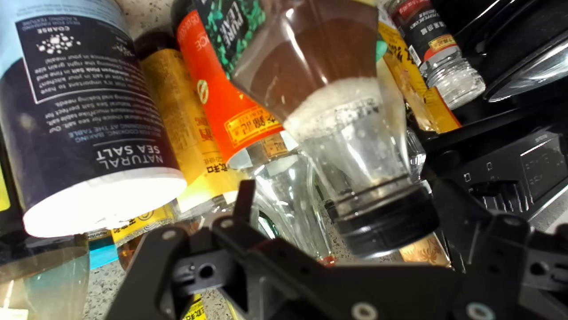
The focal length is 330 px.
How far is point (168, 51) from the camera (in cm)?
26.2
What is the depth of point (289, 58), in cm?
14.5
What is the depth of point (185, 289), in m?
0.111
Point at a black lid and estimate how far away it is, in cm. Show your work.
Position in the image: (393, 226)
Edge pixels: (345, 243), (433, 206)
Span in the image = √((433 - 345)² + (243 - 206)²) = 95 px
True span ≈ 3.8 cm
Depth = focal length × true span / span in the image = 330 × 3.8 / 95 = 13.2 cm
